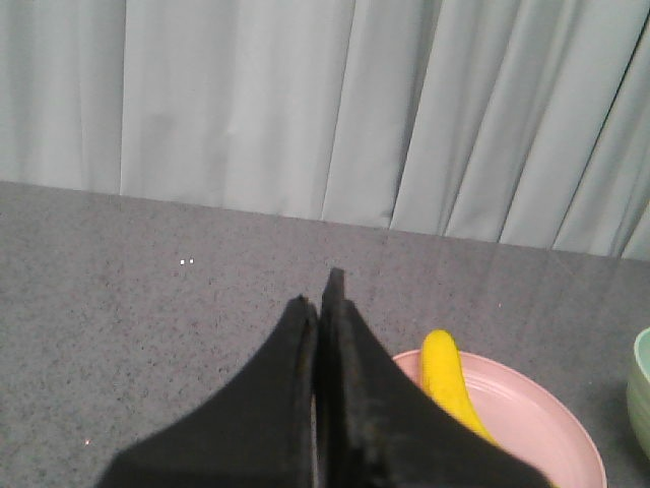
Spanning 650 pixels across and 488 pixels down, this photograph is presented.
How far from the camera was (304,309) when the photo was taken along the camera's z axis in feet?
0.361

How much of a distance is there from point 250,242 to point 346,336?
0.619 metres

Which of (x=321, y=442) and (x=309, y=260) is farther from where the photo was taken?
(x=309, y=260)

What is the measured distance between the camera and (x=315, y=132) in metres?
0.739

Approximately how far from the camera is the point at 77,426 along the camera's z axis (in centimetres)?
39.2

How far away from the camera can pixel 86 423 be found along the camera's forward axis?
15.59 inches

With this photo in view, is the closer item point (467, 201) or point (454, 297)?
point (454, 297)

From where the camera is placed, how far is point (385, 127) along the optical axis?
0.742m

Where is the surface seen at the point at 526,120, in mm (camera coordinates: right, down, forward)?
(305, -153, 762)

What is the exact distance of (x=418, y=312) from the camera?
0.609 m

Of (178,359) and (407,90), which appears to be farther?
(407,90)

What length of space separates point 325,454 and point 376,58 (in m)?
0.669

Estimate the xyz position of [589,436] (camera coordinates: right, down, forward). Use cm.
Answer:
(22.4, 18.3, 42.7)

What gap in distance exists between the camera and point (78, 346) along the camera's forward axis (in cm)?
47.0

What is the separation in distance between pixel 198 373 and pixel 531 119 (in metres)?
0.604

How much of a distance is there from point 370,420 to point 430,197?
2.462 feet

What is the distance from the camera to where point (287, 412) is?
0.066 metres

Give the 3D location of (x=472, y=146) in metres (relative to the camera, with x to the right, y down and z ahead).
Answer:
(0.226, -0.115, 0.769)

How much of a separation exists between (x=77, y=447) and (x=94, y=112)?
0.487 m

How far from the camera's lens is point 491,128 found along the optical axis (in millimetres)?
749

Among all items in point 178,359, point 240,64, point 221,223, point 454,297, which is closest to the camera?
point 178,359

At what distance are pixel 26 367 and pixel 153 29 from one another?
1.471 ft

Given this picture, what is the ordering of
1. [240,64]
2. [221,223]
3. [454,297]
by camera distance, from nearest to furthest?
[454,297] → [240,64] → [221,223]
